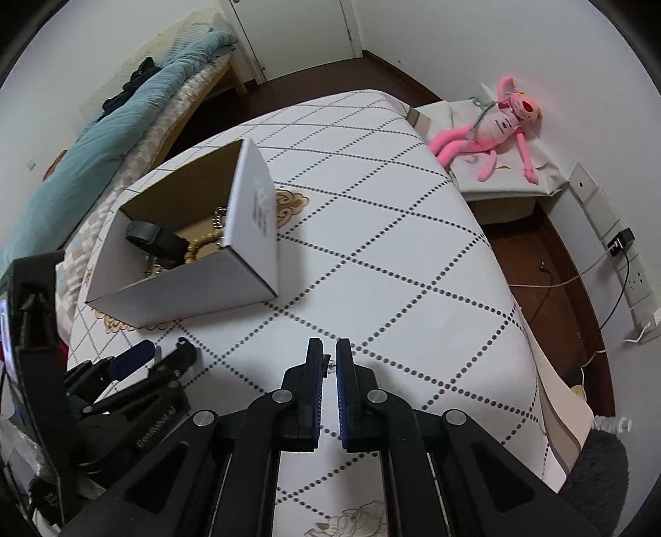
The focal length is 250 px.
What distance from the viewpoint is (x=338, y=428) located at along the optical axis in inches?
5.45

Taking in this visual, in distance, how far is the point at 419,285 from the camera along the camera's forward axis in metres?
0.17

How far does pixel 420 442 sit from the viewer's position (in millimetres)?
51

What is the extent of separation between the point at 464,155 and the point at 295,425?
2.281ft

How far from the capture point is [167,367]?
0.14 meters

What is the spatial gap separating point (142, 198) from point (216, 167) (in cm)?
9.3

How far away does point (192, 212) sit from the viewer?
0.24 meters

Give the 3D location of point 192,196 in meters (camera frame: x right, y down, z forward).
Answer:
(-0.137, -0.085, 0.220)

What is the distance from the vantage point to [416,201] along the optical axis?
197 mm

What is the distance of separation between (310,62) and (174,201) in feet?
7.13

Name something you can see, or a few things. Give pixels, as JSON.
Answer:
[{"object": "tiny earring", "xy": [329, 364]}]

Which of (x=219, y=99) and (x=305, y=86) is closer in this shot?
(x=305, y=86)

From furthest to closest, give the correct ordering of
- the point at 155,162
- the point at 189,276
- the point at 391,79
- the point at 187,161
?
the point at 391,79 → the point at 155,162 → the point at 187,161 → the point at 189,276

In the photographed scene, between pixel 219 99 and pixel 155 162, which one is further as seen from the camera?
pixel 219 99

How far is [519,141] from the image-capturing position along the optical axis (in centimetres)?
44.4

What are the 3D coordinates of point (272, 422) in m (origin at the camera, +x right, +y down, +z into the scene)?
(-0.015, 0.039, 0.061)

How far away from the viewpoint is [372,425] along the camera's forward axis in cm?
6.5

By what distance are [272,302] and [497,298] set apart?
6.42 inches
